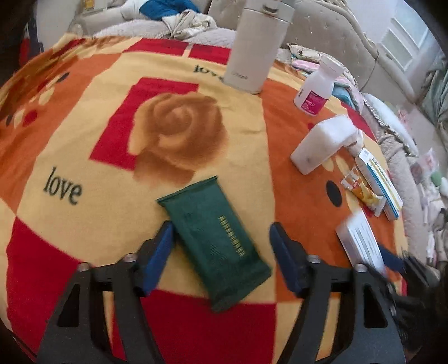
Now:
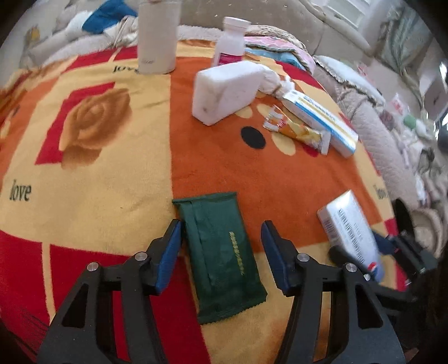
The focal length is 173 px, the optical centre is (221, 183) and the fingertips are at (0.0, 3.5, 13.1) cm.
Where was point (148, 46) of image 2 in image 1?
[245, 60]
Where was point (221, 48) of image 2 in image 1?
[312, 86]
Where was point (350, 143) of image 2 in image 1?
[396, 209]
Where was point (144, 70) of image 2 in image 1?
[232, 83]
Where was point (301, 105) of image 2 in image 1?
[370, 167]
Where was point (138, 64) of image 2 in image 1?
[225, 73]
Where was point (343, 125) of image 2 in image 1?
[394, 190]
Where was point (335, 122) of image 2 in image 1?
[389, 187]
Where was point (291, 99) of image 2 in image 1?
[364, 160]
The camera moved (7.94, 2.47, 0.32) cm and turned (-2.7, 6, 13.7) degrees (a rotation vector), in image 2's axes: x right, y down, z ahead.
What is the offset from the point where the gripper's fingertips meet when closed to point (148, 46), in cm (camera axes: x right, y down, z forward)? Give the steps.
In image 1: (245, 60)
Lens distortion: too large to triangulate
Estimated depth ≈ 17.6 cm
Right of the camera ≈ -10.7 cm
Down from the camera ≈ -20.0 cm
From the fingertips = (right, down, depth) - fingertips = (-10.7, -20.0, 17.6) - (0.0, 3.5, 13.1) = (-10.7, -23.5, 4.5) cm
Would closing now pinch that exact spot? no
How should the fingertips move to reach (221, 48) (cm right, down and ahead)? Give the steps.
In image 1: (312, 86)
Lens distortion: too large to triangulate
Estimated depth ≈ 21.1 cm
Right of the camera ≈ 0.0 cm
Down from the camera ≈ -21.1 cm
From the fingertips = (right, down, depth) - fingertips = (0.0, -21.1, 21.1) - (0.0, 3.5, 13.1) = (0.0, -24.6, 8.0) cm
Would closing now pinch that exact spot? no
